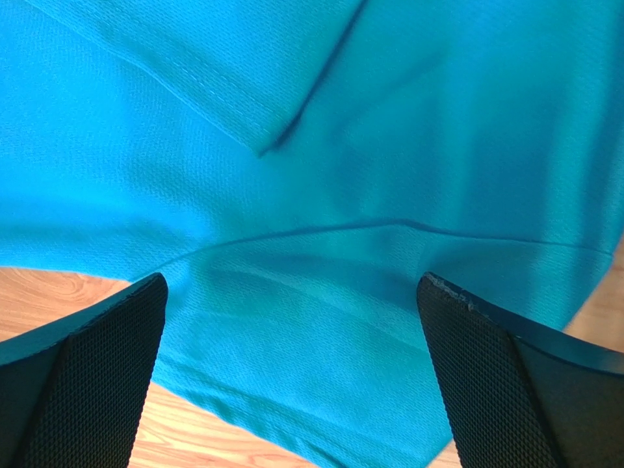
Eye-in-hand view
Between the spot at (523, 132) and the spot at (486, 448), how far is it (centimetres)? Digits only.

9.2

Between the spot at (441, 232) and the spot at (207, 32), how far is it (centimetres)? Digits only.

10.8

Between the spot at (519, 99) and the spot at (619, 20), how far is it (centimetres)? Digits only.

3.1

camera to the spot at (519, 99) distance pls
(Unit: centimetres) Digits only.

13.0

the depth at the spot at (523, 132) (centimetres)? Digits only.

13.2

